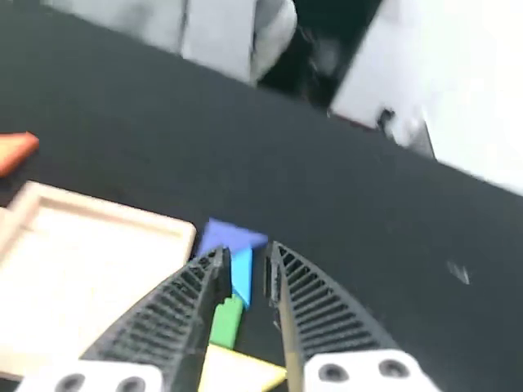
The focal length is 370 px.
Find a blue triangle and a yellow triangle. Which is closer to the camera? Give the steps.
Blue triangle: at (242, 259), depth ≈ 27.0 cm
Yellow triangle: at (230, 371), depth ≈ 22.3 cm
Depths: 22.3 < 27.0
Answer: yellow triangle
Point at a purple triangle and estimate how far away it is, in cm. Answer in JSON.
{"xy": [221, 233], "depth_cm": 28.4}
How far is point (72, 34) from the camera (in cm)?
41.2
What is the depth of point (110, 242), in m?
0.256
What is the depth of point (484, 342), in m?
0.290
